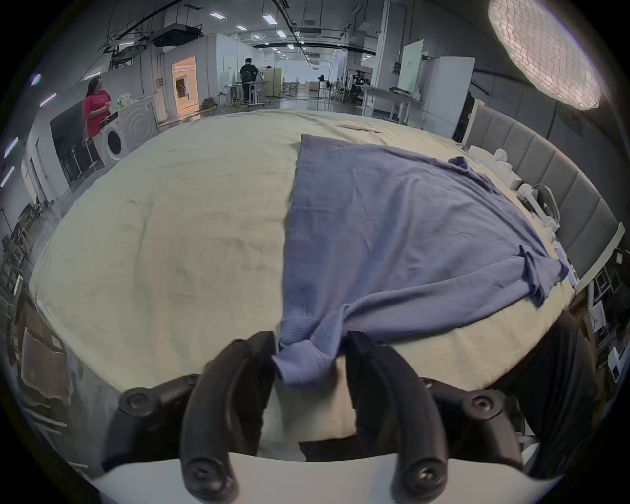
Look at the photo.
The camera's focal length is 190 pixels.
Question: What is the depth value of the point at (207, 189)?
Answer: 242 mm.

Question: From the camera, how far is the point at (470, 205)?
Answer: I'd estimate 291 mm.

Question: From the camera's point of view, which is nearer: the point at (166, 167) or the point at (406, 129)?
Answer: Should be the point at (166, 167).

